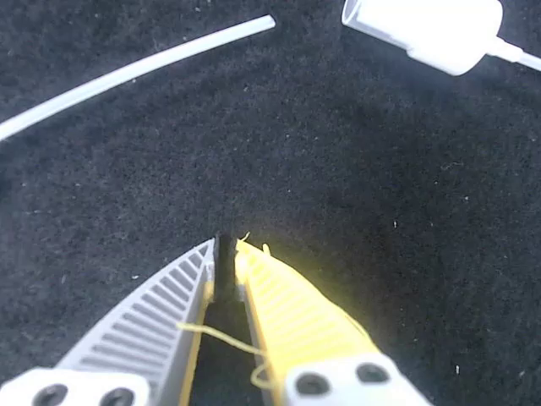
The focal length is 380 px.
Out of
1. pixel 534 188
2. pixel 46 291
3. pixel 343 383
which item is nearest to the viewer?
pixel 343 383

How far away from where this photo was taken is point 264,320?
0.293 feet

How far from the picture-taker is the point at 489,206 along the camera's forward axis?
0.140 metres

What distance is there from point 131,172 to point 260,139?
0.042 m

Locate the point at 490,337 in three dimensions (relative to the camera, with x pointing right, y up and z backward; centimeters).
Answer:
(8.5, -5.2, -14.2)

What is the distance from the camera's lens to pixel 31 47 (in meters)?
0.113

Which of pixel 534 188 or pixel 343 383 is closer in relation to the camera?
pixel 343 383

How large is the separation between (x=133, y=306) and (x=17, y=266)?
48 mm

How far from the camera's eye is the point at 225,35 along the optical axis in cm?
12.2

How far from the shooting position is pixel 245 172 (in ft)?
0.408

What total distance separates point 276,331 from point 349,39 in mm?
96

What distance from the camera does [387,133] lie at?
132 mm

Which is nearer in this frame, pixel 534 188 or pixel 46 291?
pixel 46 291

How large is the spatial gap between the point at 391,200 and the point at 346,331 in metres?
0.063

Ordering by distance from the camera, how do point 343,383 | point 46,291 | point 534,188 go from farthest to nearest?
point 534,188 > point 46,291 > point 343,383

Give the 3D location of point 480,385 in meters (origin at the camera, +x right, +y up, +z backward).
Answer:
(0.082, -0.070, -0.143)

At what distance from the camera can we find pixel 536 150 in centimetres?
14.2

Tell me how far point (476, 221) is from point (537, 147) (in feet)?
0.120

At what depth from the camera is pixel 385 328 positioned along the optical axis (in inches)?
5.31

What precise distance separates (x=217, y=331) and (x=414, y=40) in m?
0.111

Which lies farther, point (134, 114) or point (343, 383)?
point (134, 114)

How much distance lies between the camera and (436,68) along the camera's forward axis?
0.128 metres

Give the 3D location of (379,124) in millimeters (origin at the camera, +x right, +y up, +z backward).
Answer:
(41, 25, -132)
